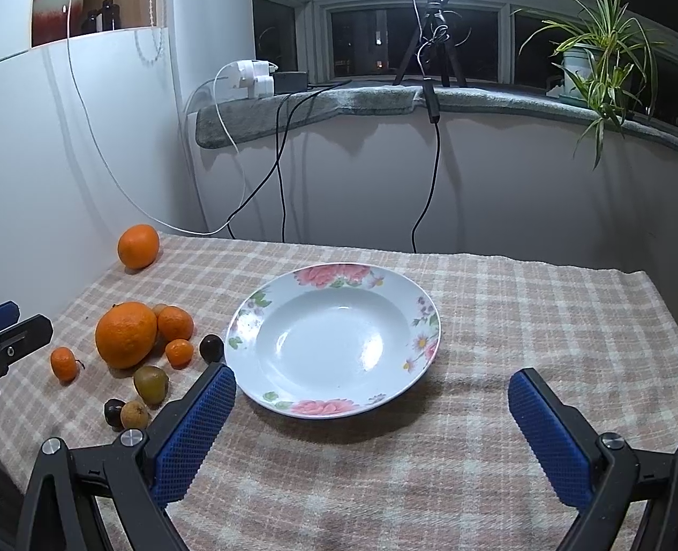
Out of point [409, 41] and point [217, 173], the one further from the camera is point [409, 41].
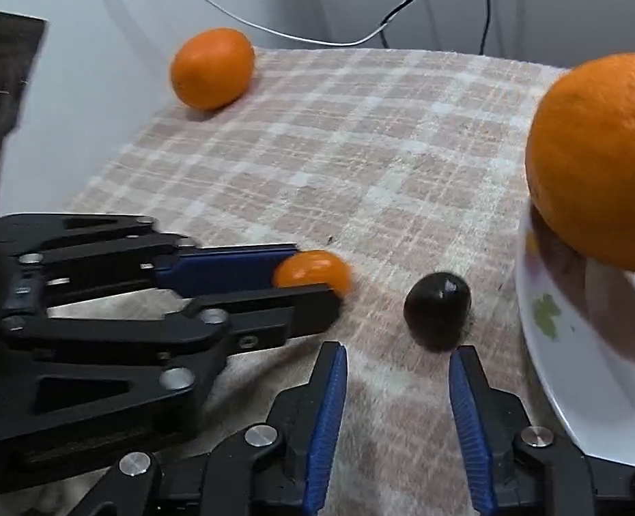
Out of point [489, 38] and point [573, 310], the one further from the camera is point [489, 38].
